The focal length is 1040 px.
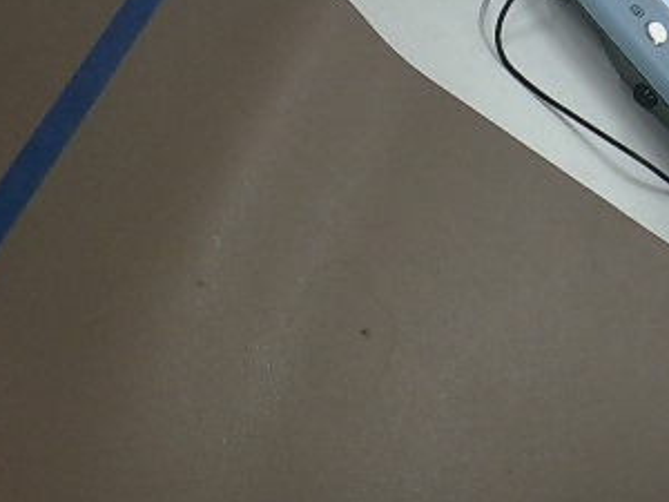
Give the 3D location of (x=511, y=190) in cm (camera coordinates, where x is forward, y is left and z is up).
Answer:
(41.2, -7.1, 2.4)

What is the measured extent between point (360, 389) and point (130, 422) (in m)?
0.079

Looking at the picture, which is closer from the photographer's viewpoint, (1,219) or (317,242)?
(1,219)

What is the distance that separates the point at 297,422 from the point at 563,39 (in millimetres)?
378

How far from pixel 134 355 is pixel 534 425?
0.486 ft

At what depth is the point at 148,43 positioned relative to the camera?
359 millimetres

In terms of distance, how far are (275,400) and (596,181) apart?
32.5 centimetres

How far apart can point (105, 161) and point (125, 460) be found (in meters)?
0.095

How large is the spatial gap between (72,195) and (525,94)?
33.6 centimetres

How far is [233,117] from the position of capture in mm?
363

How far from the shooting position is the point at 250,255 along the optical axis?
34.6 cm

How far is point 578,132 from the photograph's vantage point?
1.973 ft

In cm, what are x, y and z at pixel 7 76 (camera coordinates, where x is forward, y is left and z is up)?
(33.1, 10.1, 5.4)

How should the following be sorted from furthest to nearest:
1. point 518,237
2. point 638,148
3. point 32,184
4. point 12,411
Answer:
point 638,148
point 518,237
point 32,184
point 12,411

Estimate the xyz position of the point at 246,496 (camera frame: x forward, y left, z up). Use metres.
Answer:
(0.315, 0.026, -0.074)

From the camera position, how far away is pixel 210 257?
1.112 feet

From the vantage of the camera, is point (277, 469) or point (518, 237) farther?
point (518, 237)

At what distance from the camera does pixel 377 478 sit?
1.105 ft

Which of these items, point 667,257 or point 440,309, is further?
point 667,257

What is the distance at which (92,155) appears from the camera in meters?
0.334

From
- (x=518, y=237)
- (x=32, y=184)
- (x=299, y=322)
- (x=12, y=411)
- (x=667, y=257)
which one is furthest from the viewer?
(x=667, y=257)

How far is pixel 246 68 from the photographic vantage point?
37.4 centimetres

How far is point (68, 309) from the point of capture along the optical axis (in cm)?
31.1
